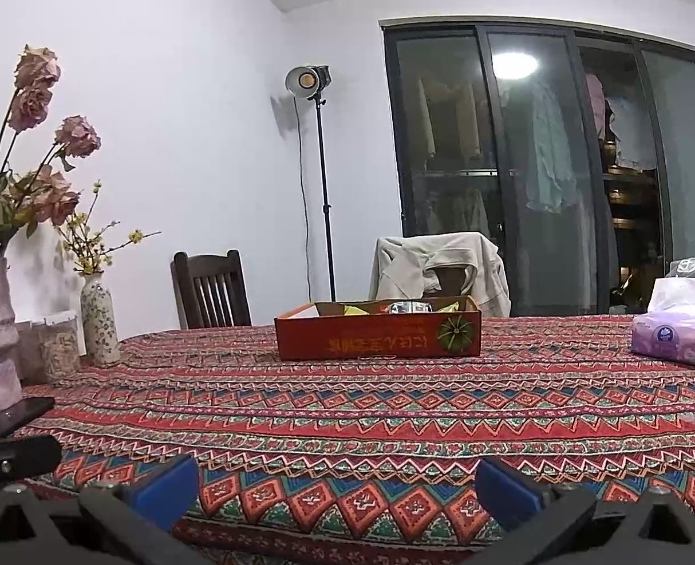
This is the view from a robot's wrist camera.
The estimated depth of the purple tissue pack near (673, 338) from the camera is 0.49 m.
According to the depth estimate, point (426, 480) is 0.28 m from the camera.
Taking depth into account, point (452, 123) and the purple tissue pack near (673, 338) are 2.12 m apart.
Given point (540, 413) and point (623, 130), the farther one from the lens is point (623, 130).
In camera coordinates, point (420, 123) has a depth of 2.38 m.
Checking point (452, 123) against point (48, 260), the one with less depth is point (48, 260).
